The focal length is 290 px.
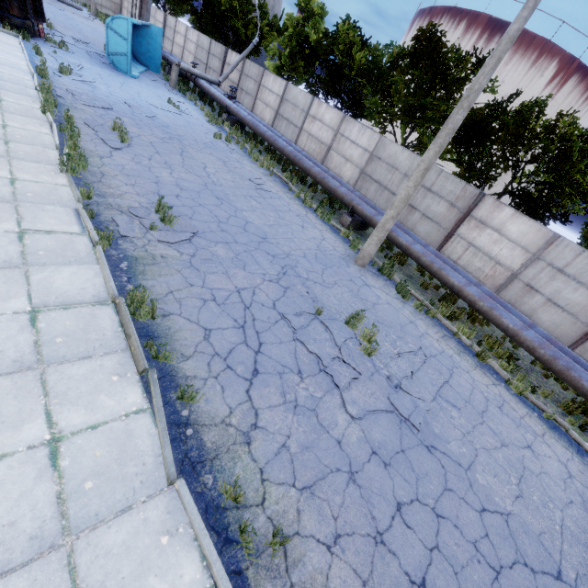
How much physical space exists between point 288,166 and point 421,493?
16.2 metres

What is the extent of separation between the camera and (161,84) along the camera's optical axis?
2031 centimetres

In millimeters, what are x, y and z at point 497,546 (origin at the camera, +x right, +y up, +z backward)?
(3061, -3793, -4422)

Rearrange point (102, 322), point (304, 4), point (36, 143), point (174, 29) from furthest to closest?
1. point (174, 29)
2. point (304, 4)
3. point (36, 143)
4. point (102, 322)

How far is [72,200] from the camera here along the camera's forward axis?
646 centimetres

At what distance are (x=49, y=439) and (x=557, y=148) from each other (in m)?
18.8

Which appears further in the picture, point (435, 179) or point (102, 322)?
point (435, 179)

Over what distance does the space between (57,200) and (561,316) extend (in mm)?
15328

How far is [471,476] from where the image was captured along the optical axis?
207 inches

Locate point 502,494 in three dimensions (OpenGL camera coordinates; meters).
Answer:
(3.69, -3.56, -5.22)

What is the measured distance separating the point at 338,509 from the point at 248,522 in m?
1.41

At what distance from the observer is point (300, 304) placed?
23.1ft

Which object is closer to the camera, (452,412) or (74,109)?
(452,412)

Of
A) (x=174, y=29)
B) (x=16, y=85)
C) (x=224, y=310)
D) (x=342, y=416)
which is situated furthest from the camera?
(x=174, y=29)

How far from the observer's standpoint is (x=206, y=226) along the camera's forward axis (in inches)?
317

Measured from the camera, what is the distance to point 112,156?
8906 millimetres

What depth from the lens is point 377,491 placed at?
4285mm

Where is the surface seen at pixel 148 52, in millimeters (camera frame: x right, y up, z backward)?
(-10789, 17867, -21781)

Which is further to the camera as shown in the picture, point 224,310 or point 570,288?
point 570,288

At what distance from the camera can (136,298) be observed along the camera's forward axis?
492cm

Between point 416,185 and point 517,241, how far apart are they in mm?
5417

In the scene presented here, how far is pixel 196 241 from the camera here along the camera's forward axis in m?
7.30

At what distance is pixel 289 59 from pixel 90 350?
30627mm
